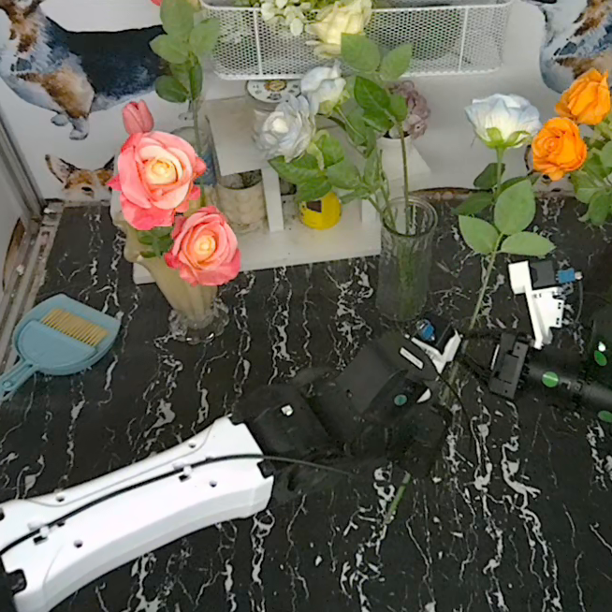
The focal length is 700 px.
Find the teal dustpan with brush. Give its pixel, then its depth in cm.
(59, 335), 104.6 cm
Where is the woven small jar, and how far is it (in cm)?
(241, 196), 113.6 cm
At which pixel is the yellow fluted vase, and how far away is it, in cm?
(196, 317), 104.0 cm
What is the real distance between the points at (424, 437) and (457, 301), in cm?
46.7
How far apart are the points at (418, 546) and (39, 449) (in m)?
0.52
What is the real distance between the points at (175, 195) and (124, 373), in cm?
49.5
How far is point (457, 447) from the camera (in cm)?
94.0
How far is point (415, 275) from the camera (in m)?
1.00
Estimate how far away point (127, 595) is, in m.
0.83
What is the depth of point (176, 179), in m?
0.62
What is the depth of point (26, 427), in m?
0.97
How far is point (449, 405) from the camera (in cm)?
98.4
